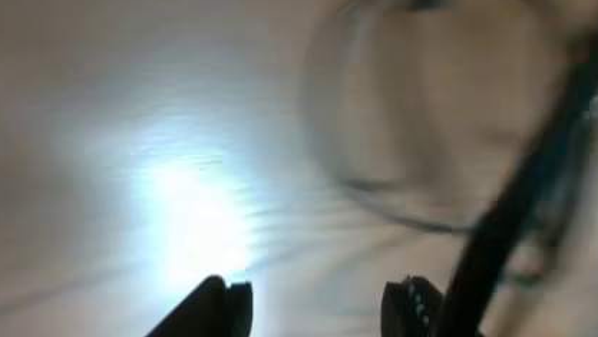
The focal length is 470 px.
Range to pixel 395,270? Answer: about 30.8 cm
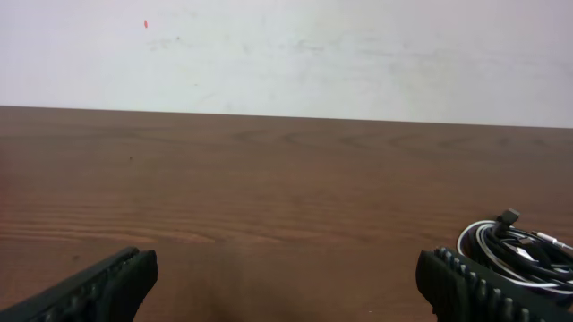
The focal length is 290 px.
Range to the matt wall at 359,54? Answer: about 56.6 cm
